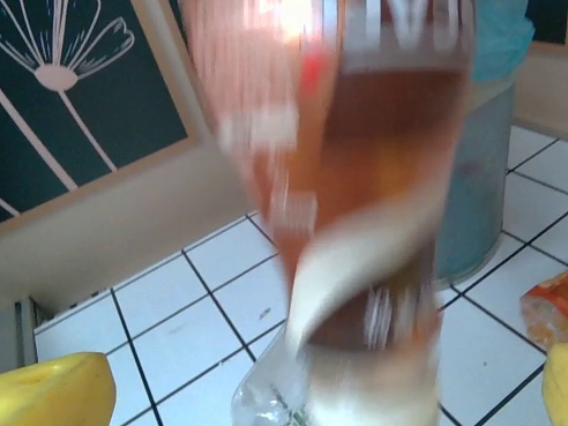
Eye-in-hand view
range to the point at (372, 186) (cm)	7.9
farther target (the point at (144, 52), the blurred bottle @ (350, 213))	point at (144, 52)
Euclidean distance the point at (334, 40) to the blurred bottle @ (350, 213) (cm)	3.0
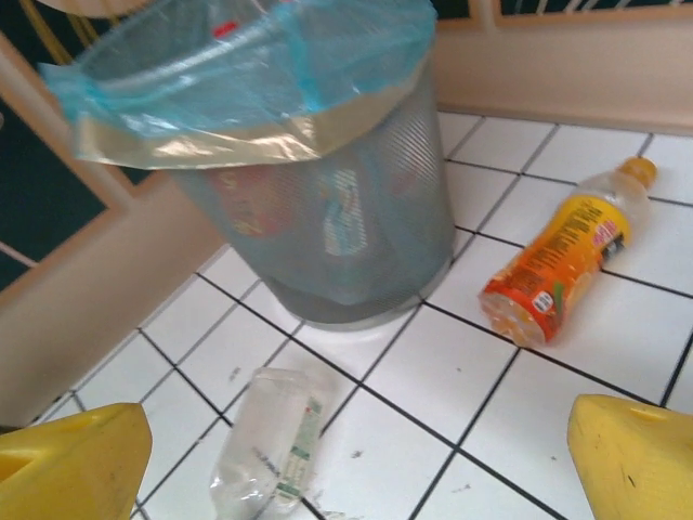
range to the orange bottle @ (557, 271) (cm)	32.1
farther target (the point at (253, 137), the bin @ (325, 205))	bin @ (325, 205)
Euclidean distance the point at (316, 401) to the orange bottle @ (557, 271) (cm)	21.2
